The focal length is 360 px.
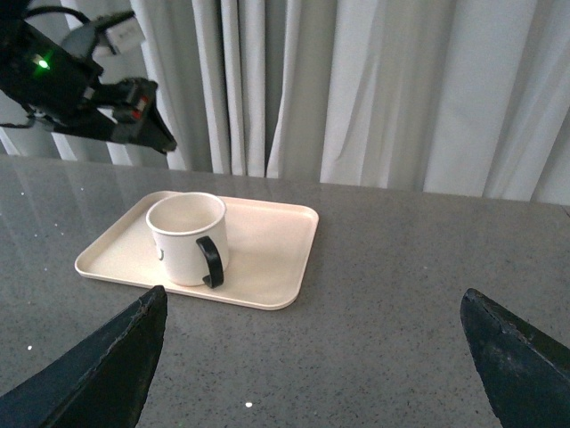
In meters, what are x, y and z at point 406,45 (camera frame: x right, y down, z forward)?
(0.179, -0.256, 0.520)

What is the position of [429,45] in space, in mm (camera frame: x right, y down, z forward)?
(220, -264, 536)

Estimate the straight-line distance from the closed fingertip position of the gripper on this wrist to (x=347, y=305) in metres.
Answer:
0.338

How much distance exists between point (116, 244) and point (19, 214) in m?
0.225

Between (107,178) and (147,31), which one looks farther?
(107,178)

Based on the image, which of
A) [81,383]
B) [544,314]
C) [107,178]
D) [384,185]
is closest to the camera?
[81,383]

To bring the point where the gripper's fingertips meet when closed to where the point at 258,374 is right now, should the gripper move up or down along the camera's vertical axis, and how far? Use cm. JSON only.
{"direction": "down", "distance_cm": 13.0}

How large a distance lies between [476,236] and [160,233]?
457 mm

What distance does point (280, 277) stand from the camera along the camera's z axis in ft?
1.523

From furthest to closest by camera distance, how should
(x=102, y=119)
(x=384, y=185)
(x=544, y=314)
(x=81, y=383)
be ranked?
(x=384, y=185) → (x=544, y=314) → (x=102, y=119) → (x=81, y=383)

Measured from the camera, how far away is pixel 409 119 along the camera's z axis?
0.603 metres

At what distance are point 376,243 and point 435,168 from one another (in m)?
0.206

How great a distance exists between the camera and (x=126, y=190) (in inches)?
26.99

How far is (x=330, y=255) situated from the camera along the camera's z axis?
50.4 cm

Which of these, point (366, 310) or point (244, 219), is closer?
point (366, 310)

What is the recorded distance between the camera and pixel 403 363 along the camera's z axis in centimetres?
35.4

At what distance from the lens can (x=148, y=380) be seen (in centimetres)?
8.8

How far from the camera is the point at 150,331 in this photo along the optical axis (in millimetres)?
87

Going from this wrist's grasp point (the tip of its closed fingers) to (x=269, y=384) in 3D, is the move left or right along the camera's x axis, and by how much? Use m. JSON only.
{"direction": "left", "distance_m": 0.023}

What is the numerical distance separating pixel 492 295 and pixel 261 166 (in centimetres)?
46.2

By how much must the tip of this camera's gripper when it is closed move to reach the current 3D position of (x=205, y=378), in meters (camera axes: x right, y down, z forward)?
(-0.085, 0.132, 0.240)

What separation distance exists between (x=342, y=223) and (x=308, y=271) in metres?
0.136

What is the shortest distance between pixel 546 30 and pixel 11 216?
0.867 m

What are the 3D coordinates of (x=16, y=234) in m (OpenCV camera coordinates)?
(-0.422, 0.026, 0.552)

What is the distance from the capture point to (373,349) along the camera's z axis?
367mm

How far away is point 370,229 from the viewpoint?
562 millimetres
